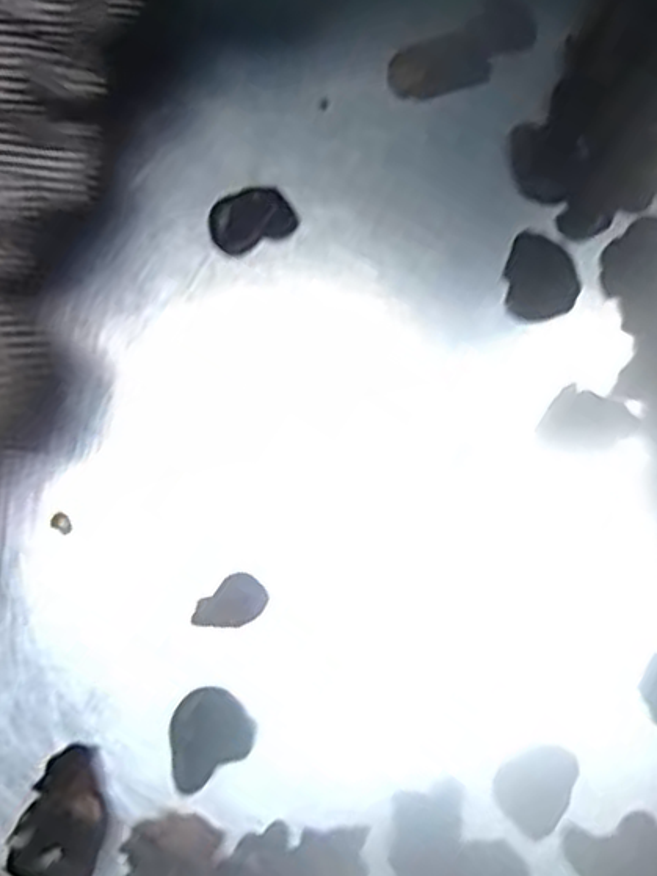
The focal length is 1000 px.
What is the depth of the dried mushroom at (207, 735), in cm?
39.7
